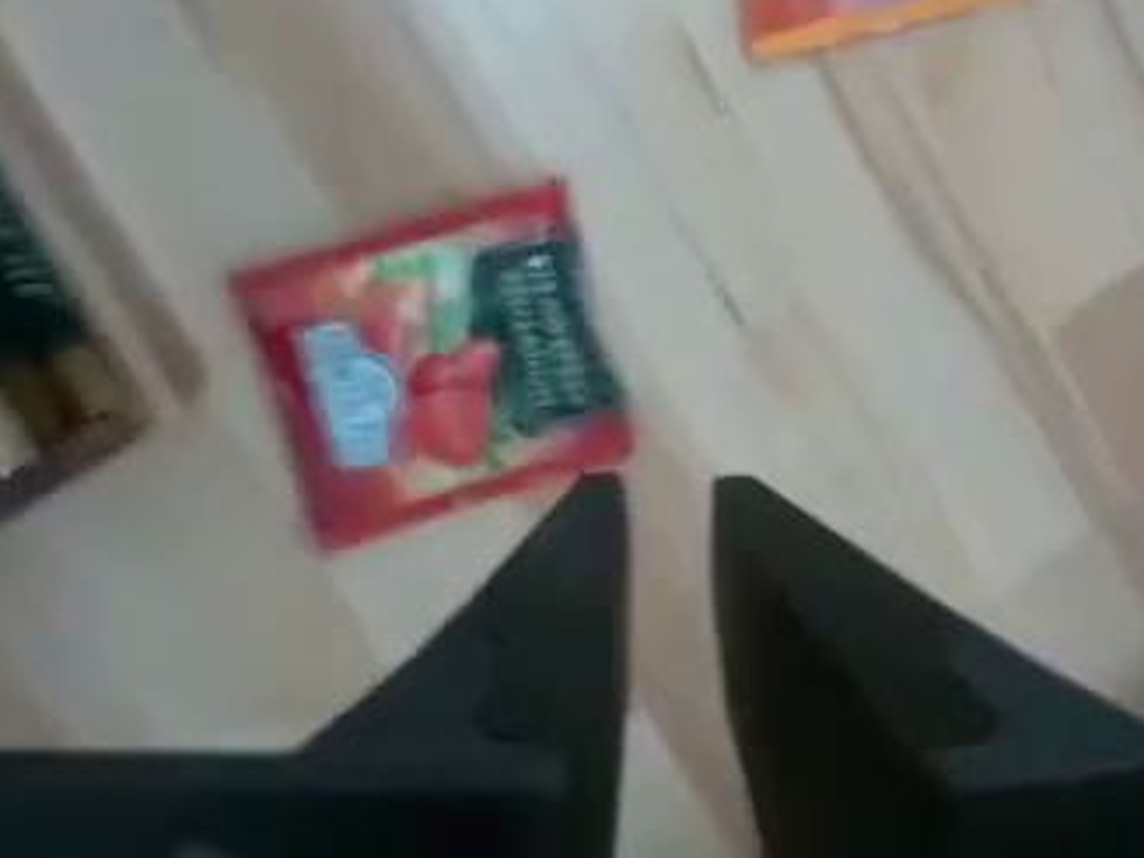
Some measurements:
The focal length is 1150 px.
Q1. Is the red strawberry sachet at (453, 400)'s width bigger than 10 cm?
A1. No.

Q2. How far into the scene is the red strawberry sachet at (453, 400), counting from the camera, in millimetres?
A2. Approximately 252 mm.

